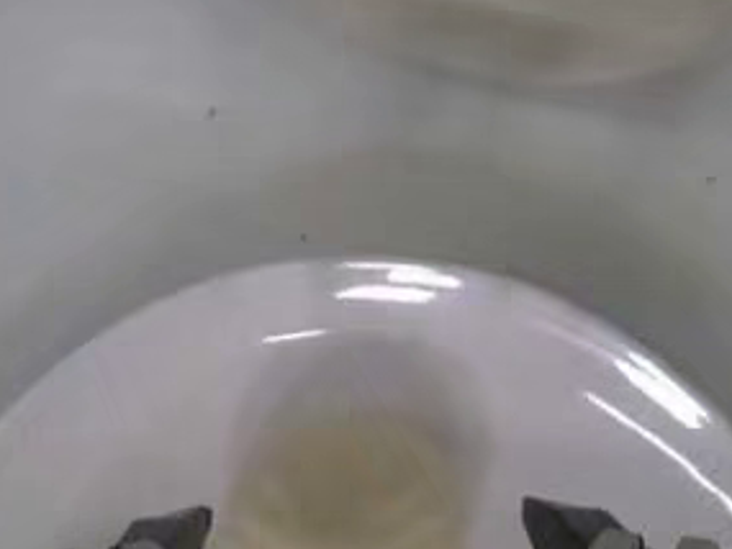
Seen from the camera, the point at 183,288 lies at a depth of 312 mm.
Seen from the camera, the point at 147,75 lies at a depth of 329 mm.
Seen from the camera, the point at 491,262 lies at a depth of 319 mm.
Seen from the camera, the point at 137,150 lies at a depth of 323 mm.
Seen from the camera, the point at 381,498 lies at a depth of 293 mm.
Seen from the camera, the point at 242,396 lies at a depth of 296 mm.
